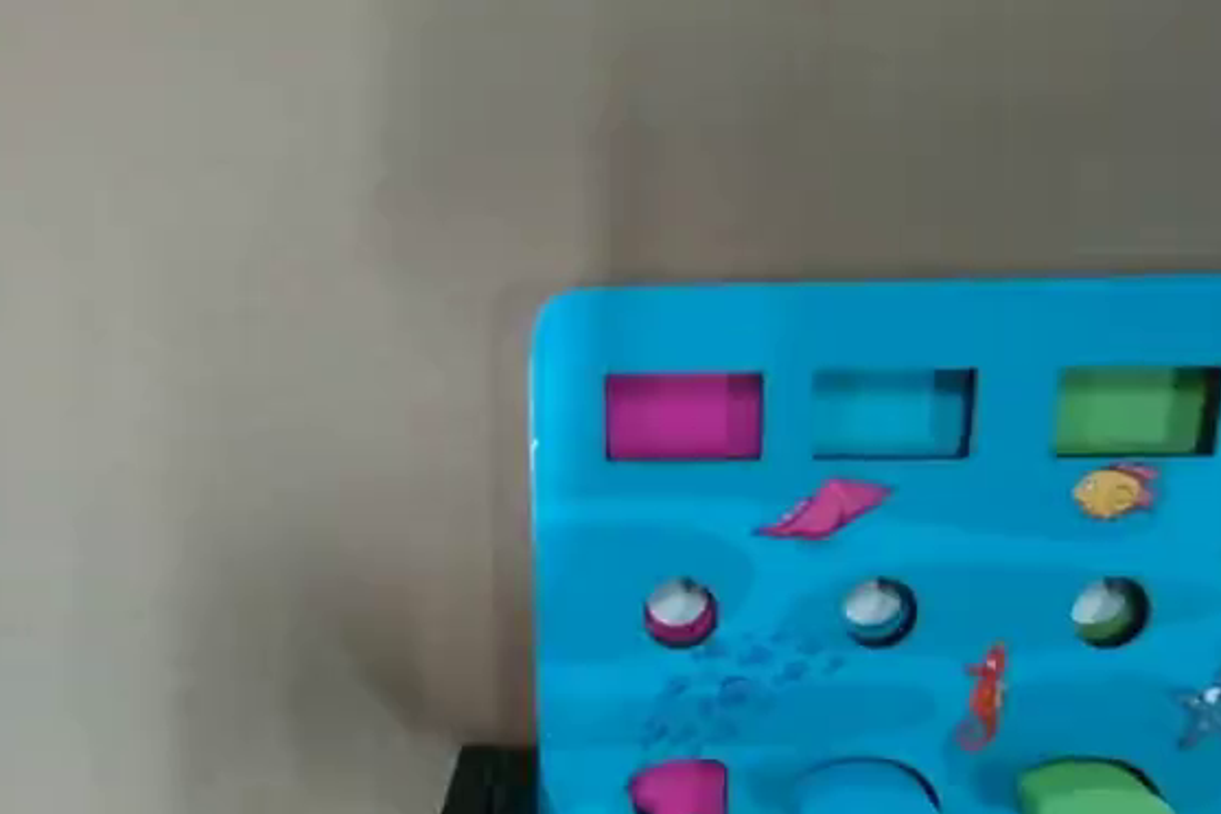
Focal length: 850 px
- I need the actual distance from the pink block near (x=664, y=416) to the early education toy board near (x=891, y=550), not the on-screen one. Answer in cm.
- Estimated: 4.3 centimeters.
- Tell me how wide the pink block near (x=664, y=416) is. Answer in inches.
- Approximately 0.5 inches.
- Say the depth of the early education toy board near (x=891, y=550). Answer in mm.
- I'd estimate 136 millimeters.
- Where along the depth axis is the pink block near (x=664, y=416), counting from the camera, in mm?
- It's 134 millimeters away.
